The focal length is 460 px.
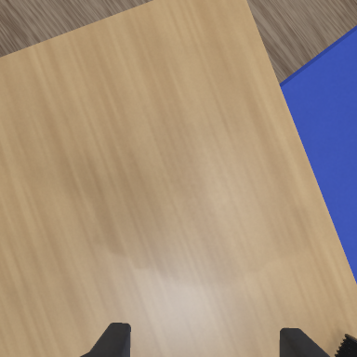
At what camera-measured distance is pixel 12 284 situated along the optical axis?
0.726 ft

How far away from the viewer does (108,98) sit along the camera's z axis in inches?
8.85

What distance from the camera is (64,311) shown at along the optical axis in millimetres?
221

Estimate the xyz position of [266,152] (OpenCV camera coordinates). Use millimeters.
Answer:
(42, -12, 225)

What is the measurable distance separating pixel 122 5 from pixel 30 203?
2.513 ft

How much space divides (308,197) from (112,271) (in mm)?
101

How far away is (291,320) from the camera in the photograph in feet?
0.730

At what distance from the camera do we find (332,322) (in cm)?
22.3

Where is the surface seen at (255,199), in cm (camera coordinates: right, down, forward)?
(3.7, 1.0, 22.4)

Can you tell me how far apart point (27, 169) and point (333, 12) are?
0.843m

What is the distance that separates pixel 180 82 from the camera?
0.739 ft

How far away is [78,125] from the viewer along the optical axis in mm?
224

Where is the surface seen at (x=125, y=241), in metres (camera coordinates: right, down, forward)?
(-0.025, 0.031, 0.223)

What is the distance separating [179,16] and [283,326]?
15.8cm

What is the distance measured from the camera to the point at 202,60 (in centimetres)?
22.6

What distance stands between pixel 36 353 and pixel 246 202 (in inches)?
4.87

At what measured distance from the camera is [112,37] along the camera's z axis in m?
0.226
